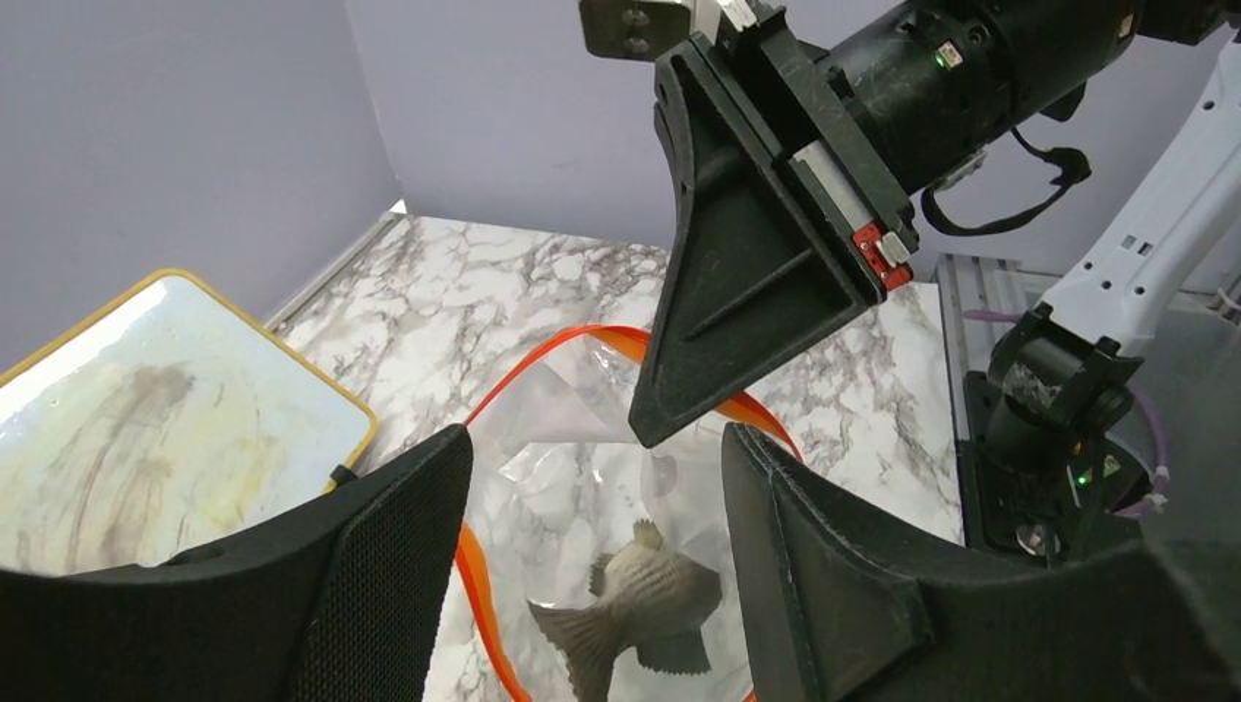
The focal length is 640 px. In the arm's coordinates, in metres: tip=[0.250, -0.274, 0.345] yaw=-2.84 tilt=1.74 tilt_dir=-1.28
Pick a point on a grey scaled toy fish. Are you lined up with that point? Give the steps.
Grey scaled toy fish: at (657, 591)
Spot straight below the gripper: (616, 622)
Error right in the picture ≈ 0.013 m
Error up in the picture ≈ 0.006 m
Picture right, in the arm's axes = (cos(yaw), sin(yaw)) = (cos(-2.84), sin(-2.84)) = (-0.955, -0.297)
Picture up, in the arm's axes = (-sin(yaw), cos(yaw)) = (0.297, -0.955)
Move = error right × picture right + error up × picture up = 0.013 × (-0.955, -0.297) + 0.006 × (0.297, -0.955) = (-0.011, -0.010) m
Target = tip + move = (0.250, -0.274) + (-0.011, -0.010) = (0.239, -0.284) m
Length of the move = √((-0.011)² + (-0.010)²) = 0.015 m
Lined up (within 0.02 m)? 0.015 < 0.02, so yes
